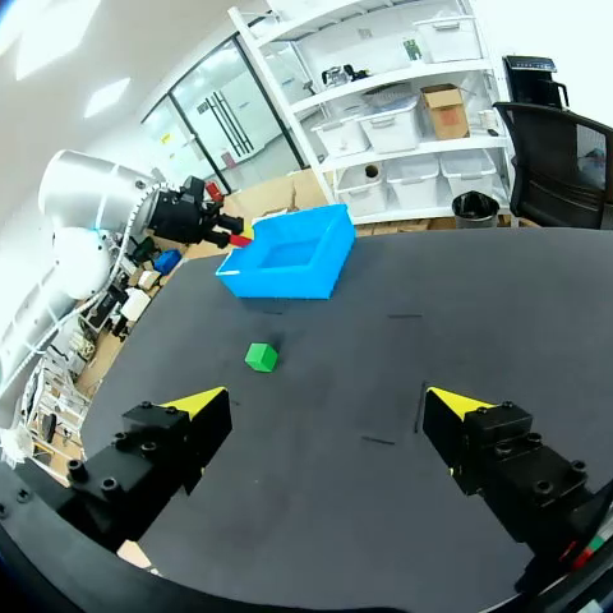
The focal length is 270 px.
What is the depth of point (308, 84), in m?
1.206
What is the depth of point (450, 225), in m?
1.506
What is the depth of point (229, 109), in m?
2.888
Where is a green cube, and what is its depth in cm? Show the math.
Location: (262, 358)
Opposite edges: (244, 357), (279, 357)
Size in pixels = 279 - 244 = 35 px
True size ≈ 4.9 cm
Depth = focal length · true size / size in pixels = 270 · 4.9 / 35 = 37.8 cm
